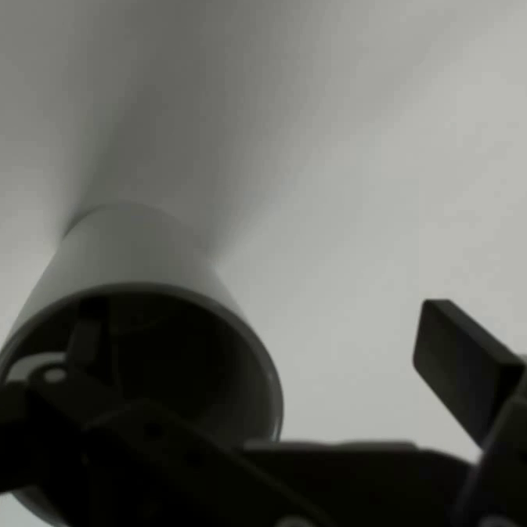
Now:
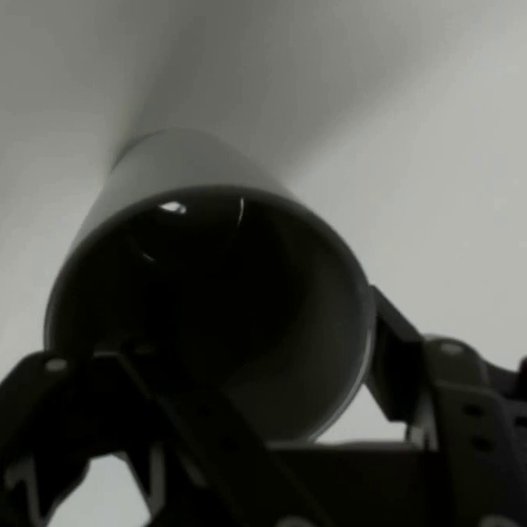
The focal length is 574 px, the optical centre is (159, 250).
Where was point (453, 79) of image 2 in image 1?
[350, 163]
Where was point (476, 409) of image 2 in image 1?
on the gripper
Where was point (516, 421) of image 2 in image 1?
on the gripper
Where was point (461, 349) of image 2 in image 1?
on the gripper
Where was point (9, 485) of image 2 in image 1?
on the gripper
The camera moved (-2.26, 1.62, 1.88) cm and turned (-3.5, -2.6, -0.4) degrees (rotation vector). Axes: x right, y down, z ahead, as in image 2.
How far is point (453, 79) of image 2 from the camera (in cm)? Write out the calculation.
Match in image 1: (350, 163)
Lens distortion: small
Without the rotation = (350, 163) rotated by (3.5, 2.6, 0.4) degrees = (383, 126)
Parallax in x = 383 − 453 = -70 px
Pixels from centre = 383 − 159 = 224 px
Depth = (focal length × move right − pixels from centre × move ahead) / parallax = (574 × (-2.26) − 224 × 1.88) / (-70) = (-1297.24 − 421.12) / (-70) = -1718.36 / (-70) = 24.5 cm
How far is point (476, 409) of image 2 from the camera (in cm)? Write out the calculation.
Match in image 1: it moves with the camera, so can't triangulate
Depth by eye ≈ 9.7 cm
